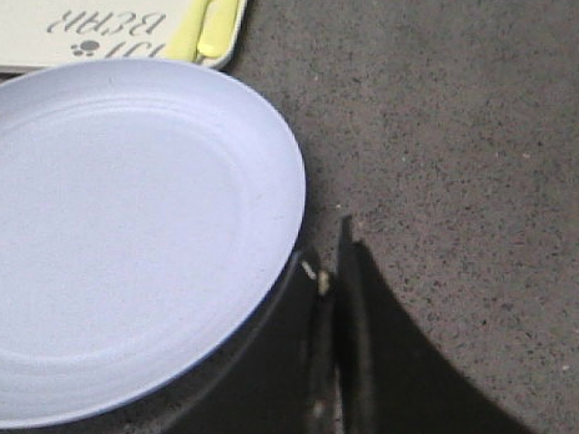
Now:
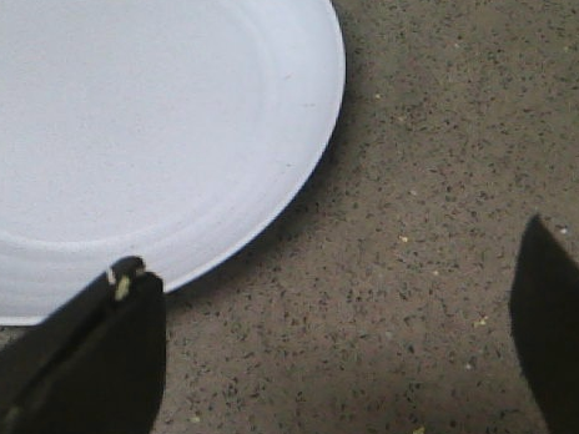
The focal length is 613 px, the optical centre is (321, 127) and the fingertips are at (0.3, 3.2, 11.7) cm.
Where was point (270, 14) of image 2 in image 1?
[242, 146]
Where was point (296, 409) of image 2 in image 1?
out of view
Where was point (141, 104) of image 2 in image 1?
[133, 230]
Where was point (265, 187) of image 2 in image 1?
[241, 292]
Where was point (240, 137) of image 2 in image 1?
[219, 252]
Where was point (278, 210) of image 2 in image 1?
[250, 310]
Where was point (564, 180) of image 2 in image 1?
[505, 264]
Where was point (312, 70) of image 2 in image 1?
[279, 189]
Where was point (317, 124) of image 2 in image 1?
[285, 233]
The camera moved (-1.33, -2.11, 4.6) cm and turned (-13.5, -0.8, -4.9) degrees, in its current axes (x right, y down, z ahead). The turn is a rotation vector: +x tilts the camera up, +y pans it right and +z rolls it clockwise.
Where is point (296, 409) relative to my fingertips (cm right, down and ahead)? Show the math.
Same point in image 1: out of view, so can't triangulate
Estimated depth ≈ 22.1 cm
Right of the camera = (x − centre x) × depth ÷ focal length = (296 − 321) × 22.1 ÷ 613 = -0.9 cm
Down from the camera = (y − centre y) × depth ÷ focal length = (409 − 127) × 22.1 ÷ 613 = 10.2 cm
Offset = (right, down, depth) − fingertips = (-0.9, 10.2, 22.1) − (0.3, 3.2, 11.7) = (-1.2, 7.0, 10.4) cm
Between the fingers? no
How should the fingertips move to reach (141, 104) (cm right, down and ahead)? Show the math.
Same point in image 1: (133, 230)
Lens distortion: small
Corrected for the turn = (133, 230) rotated by (13.5, 0.8, 4.9) degrees = (142, 69)
Shift in y = 69 − 104 = -35 px
Pixels from centre = 69 − 127 = -58 px
Depth = (focal length × move down − pixels from centre × move ahead) ÷ shift = (613 × (-2.11) − (-58) × 4.6) ÷ (-35) = (-1293.43 − (-266.8)) ÷ (-35) = -1026.63 ÷ (-35) = 29.3 cm
Right of the camera = (x − centre x) × depth ÷ focal length = (141 − 321) × 29.3 ÷ 613 = -8.6 cm
Down from the camera = (y − centre y) × depth ÷ focal length = (104 − 127) × 29.3 ÷ 613 = -1.1 cm
Offset = (right, down, depth) − fingertips = (-8.6, -1.1, 29.3) − (0.3, 3.2, 11.7) = (-8.9, -4.3, 17.6) cm
Between the fingers? no
